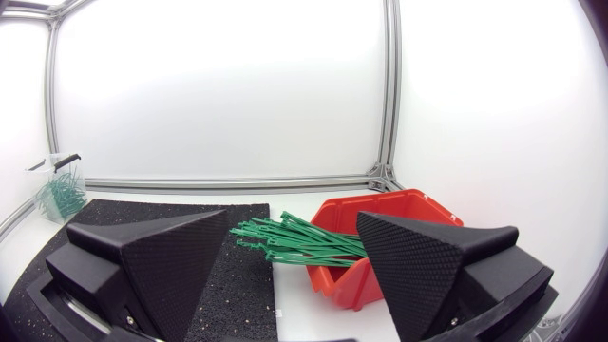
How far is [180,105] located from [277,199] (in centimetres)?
39.8

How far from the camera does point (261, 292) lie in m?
0.283

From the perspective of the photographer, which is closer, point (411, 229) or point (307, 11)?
point (411, 229)

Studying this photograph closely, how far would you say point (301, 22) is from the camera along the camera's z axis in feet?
1.728

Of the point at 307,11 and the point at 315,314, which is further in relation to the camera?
the point at 307,11

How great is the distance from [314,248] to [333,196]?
337mm

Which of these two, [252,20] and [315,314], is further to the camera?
[252,20]

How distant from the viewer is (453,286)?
1.69 inches

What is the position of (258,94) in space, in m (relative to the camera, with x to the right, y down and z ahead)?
(-0.102, -0.185, 0.582)

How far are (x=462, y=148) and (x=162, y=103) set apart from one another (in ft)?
2.585

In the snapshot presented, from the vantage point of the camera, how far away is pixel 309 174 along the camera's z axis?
67.7 cm

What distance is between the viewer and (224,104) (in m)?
0.577

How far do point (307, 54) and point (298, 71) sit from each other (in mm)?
57

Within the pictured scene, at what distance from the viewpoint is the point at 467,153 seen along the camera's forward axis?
0.340m

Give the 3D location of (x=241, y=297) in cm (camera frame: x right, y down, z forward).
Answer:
(-8.0, 20.6, 26.9)

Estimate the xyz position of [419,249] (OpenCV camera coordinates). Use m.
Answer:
(0.044, 0.031, 0.062)

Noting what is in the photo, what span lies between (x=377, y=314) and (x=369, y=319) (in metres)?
0.016

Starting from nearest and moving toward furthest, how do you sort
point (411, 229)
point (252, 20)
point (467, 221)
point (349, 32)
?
point (411, 229)
point (467, 221)
point (252, 20)
point (349, 32)

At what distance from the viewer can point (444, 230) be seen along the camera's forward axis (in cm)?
6.2

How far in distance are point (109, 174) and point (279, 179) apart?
2.119 ft

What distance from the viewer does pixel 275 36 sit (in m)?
0.533

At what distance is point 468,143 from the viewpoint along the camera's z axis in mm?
337

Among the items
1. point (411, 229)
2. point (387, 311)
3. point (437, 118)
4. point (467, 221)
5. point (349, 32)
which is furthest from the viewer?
point (349, 32)
